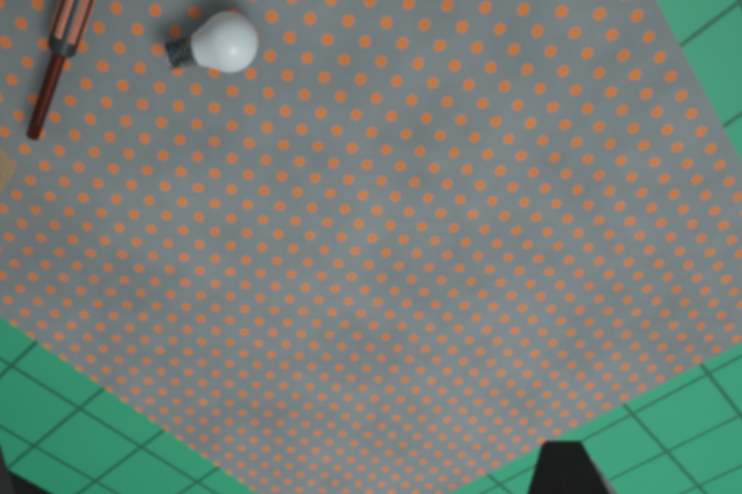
- axial distance tip to the bulb seen at (215, 44): 25.0 centimetres.
- forward distance from the jaw tips along the gripper's pointing direction to the screwdriver seen at (64, 37): 26.1 centimetres.
- gripper advance to level with the point at (526, 336): 28.7 centimetres.
